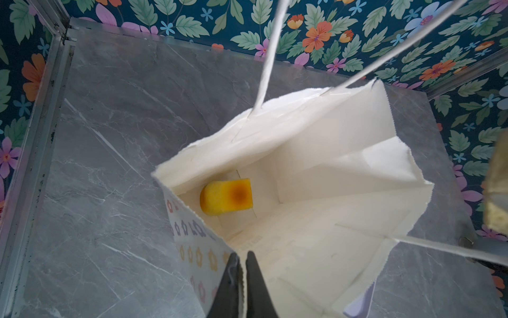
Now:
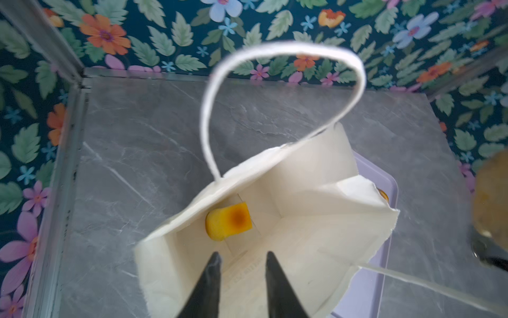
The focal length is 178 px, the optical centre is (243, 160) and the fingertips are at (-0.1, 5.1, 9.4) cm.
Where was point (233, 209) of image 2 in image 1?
[235, 184]
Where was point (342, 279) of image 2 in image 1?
[376, 252]
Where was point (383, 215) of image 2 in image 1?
[414, 189]
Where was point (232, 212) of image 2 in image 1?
[233, 186]
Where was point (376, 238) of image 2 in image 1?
[409, 213]
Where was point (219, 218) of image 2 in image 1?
[219, 191]
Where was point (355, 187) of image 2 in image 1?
[385, 155]
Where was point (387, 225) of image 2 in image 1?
[421, 199]
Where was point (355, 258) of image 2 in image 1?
[388, 232]
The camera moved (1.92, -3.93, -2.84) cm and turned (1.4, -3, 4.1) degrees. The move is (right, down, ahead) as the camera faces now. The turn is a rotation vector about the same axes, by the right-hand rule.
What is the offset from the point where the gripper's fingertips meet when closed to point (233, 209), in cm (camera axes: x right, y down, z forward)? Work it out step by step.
In image 1: (235, 184)
Lens distortion: small, but non-square pixels can throw off triangulation
Estimated depth: about 30.9 cm
Right of the camera: about -1.8 cm
Down from the camera: about 7.9 cm
From the fingertips = (right, down, depth) - fingertips = (-1.8, 7.9, 30.9) - (-0.1, 5.1, 9.4) = (-1.7, 2.8, 21.5) cm
If I closed now, would that point be between the fingertips? no
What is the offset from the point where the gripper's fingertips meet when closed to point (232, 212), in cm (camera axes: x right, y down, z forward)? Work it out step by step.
In image 1: (233, 186)
Lens distortion: small, but non-square pixels can throw off triangulation
Estimated depth: about 30.7 cm
Right of the camera: about -2.0 cm
Down from the camera: about 8.3 cm
From the fingertips = (right, down, depth) - fingertips = (-2.0, 8.3, 30.7) - (-0.1, 5.1, 9.4) = (-1.9, 3.2, 21.3) cm
If I closed now, would that point be between the fingertips? no
